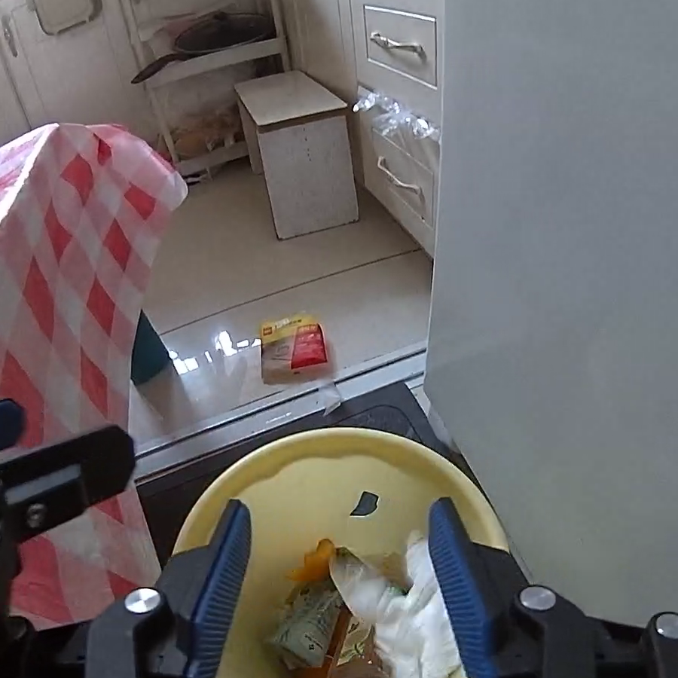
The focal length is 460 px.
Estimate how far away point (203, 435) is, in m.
0.650
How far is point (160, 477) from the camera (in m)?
0.613
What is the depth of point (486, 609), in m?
0.075
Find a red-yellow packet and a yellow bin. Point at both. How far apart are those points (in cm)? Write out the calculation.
Red-yellow packet: pixel (292, 344), depth ~ 70.6 cm
Yellow bin: pixel (300, 487), depth ~ 36.7 cm
Gap across the image ~ 15.9 cm
Depth gap = 70.6 - 36.7 = 33.9 cm
Distance = sqrt(gap across the image**2 + depth gap**2) = sqrt(15.9**2 + 33.9**2) = 37.4 cm
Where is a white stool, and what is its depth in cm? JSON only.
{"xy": [296, 133], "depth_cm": 73.9}
